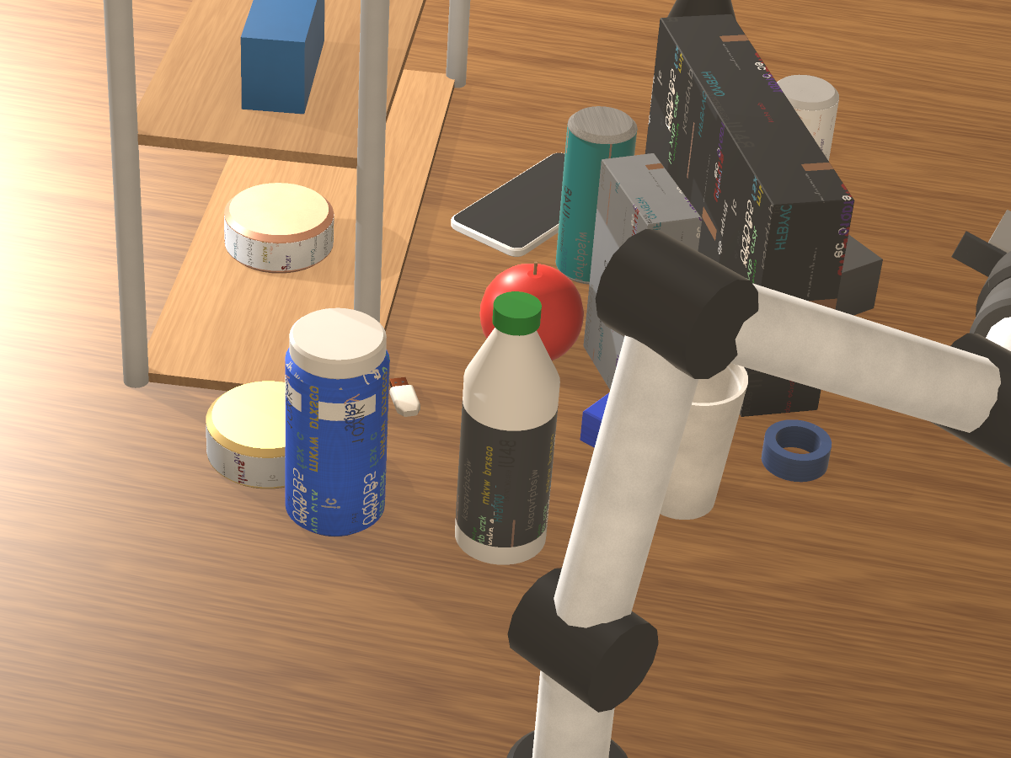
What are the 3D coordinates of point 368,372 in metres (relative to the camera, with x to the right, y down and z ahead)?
(-0.087, -0.004, 1.401)

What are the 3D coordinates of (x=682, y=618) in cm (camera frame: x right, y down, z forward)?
(11.4, 15.5, 142.5)

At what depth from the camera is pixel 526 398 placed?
1381mm

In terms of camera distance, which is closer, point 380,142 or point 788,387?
point 380,142

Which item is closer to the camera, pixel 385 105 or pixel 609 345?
pixel 385 105

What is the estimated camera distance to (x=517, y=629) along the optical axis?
1.202 meters

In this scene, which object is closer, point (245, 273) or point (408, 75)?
point (245, 273)

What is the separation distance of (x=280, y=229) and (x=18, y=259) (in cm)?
20.9

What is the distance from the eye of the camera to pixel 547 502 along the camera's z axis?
4.760 ft

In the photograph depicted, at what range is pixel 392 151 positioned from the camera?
1867 mm

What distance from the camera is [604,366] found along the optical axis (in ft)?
5.334

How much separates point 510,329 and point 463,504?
14.2 centimetres

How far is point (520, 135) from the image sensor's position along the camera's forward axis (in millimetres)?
1919

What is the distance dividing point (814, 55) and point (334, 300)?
2.047ft

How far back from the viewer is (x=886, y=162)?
1917 millimetres

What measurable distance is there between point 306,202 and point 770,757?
0.625m

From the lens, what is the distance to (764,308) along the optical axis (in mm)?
1120
